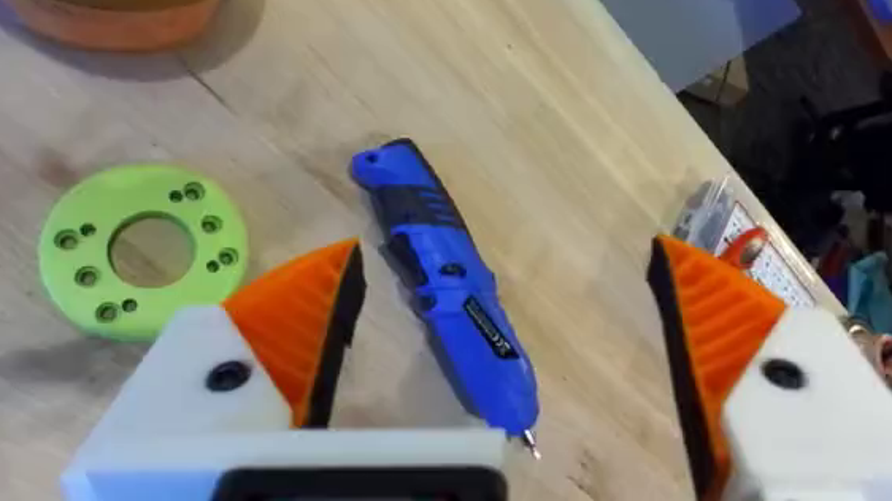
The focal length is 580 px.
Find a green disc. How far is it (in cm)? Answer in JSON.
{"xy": [123, 311], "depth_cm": 27.3}
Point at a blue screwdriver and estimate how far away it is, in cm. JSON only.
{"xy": [434, 256], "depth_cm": 35.0}
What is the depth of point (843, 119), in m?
2.213
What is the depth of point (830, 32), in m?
2.499
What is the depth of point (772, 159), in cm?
207.6
